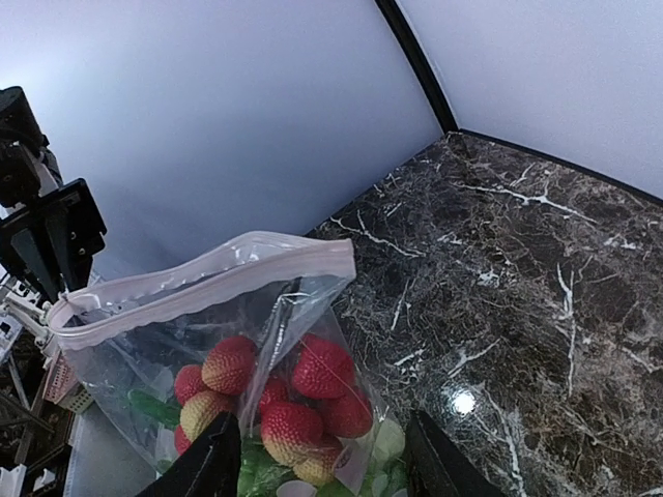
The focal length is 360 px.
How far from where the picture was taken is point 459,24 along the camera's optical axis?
0.518 metres

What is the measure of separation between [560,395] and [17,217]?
0.502 metres

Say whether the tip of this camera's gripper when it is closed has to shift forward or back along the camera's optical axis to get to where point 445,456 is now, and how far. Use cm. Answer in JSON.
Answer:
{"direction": "back", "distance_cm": 2.6}

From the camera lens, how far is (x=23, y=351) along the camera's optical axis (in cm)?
285.9

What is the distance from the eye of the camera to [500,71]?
513 millimetres

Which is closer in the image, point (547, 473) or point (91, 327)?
point (91, 327)

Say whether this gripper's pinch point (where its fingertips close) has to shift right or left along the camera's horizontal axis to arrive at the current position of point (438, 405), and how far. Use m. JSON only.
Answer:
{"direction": "right", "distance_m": 0.123}

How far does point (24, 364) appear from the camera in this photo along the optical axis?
273.4 cm

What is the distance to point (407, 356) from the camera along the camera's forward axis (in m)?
0.408

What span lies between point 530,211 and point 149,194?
0.699 metres

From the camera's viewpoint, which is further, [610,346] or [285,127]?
[285,127]

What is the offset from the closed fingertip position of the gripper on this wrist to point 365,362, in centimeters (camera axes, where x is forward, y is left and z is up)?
(34.0, -5.5, -9.2)

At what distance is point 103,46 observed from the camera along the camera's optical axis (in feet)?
1.714

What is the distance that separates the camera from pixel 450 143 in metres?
0.713

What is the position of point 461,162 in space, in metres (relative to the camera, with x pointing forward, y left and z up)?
(0.641, -0.271, 0.170)

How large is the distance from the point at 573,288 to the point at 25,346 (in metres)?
4.531

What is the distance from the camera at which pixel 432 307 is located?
1.447ft

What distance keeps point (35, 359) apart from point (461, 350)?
438.3cm

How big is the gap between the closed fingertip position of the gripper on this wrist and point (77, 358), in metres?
0.145

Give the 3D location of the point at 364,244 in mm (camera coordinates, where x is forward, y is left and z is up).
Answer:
(621, -74, 8)

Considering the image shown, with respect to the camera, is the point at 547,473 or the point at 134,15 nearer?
the point at 547,473

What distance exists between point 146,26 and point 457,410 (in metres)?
0.794

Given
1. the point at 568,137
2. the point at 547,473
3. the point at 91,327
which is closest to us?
the point at 91,327

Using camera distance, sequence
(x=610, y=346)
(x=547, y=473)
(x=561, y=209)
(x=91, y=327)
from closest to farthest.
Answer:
1. (x=91, y=327)
2. (x=547, y=473)
3. (x=610, y=346)
4. (x=561, y=209)

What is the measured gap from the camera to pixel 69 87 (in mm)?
532

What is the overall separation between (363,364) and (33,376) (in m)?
4.069

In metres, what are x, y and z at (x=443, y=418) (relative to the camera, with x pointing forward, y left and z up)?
(0.324, -0.126, -0.175)
